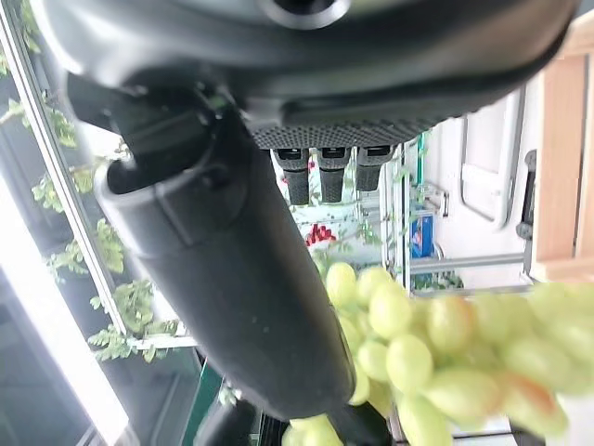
**How far is point x=397, y=211 from me, looking through this camera?**
The image puts point x=397, y=211 at a depth of 0.835 m.

**Need depth of point x=574, y=276 from the camera.**
The camera is separated from point x=574, y=276 by 0.395 m.

**Please report the distance between the lens and point x=213, y=211.**
The z-distance from the camera to point x=213, y=211 is 0.054 m.

**Could you figure out which of point x=440, y=415 and point x=203, y=302 is farther away?**
Of the two, point x=440, y=415 and point x=203, y=302, the farther is point x=440, y=415.

**Camera-wise, point x=395, y=111 or point x=420, y=373, which is closer?**
In this photo, of point x=395, y=111 and point x=420, y=373, the one closer to the camera is point x=395, y=111.

